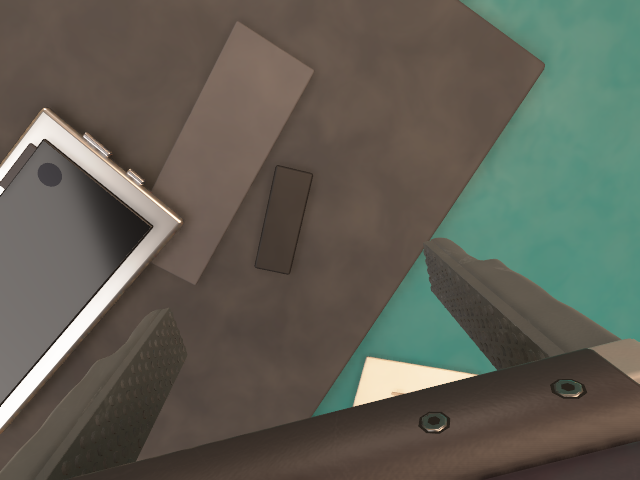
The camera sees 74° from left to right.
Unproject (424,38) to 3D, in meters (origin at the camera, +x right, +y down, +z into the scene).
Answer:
(0.072, -0.138, 0.290)

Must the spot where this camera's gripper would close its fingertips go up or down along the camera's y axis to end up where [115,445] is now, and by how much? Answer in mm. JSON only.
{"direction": "down", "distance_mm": 32}

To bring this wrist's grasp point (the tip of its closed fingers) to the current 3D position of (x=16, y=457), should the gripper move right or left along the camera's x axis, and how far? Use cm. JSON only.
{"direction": "left", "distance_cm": 6.5}

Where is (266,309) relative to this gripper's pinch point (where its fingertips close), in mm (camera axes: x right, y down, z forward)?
(-35, 29, 151)

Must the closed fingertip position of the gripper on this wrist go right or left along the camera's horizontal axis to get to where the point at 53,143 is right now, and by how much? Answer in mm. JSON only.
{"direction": "left", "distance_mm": 171}

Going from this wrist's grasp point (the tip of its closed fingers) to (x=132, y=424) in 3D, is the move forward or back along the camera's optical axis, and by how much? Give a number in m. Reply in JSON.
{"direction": "back", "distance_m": 0.055}

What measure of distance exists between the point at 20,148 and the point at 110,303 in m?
0.121

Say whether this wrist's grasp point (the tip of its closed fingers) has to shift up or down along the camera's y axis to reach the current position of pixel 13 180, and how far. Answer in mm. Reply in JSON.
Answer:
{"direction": "up", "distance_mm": 66}

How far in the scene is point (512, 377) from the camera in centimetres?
6.9

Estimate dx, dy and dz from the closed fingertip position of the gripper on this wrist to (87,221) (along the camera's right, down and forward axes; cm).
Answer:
(-15.5, -3.9, 11.1)

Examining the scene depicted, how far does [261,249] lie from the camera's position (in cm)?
31.7

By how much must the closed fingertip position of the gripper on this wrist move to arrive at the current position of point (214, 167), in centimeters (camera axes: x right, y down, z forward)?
(-6.8, -7.7, 11.7)

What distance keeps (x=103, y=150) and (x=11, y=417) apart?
22.8 cm

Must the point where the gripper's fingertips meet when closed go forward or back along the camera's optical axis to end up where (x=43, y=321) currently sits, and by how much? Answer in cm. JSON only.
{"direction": "forward", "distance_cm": 12.8}

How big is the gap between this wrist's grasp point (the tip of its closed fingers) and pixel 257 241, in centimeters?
14.4

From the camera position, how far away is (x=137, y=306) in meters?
0.327

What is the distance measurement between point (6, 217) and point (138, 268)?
93mm

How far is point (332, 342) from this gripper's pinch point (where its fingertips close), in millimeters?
173

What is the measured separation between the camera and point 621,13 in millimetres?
303

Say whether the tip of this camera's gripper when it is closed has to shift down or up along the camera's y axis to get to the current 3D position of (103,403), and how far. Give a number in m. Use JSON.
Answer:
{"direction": "down", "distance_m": 0.020}
